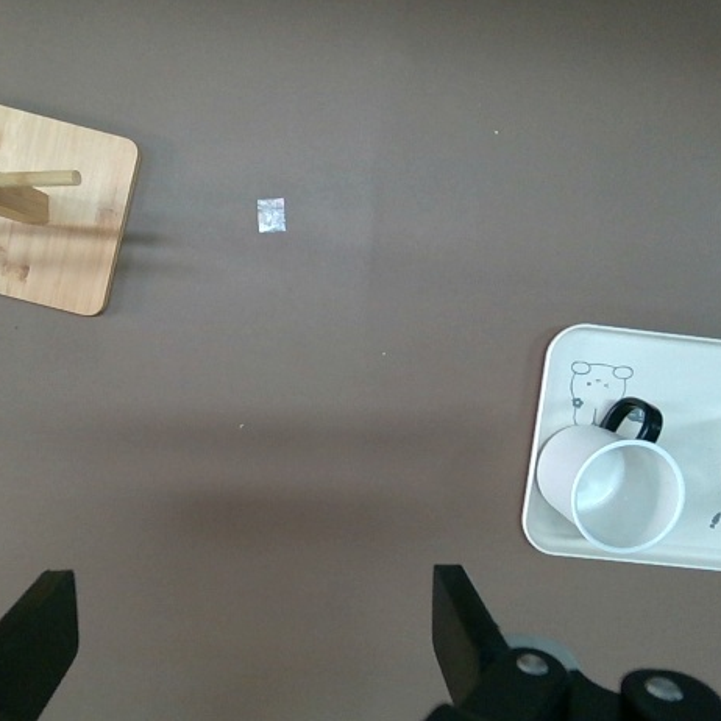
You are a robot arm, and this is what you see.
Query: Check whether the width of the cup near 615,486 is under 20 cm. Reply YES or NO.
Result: YES
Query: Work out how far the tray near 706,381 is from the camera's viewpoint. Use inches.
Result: It's about 22 in away.
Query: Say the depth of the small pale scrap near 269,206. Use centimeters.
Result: 55 cm.
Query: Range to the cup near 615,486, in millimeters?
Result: 575 mm or so.
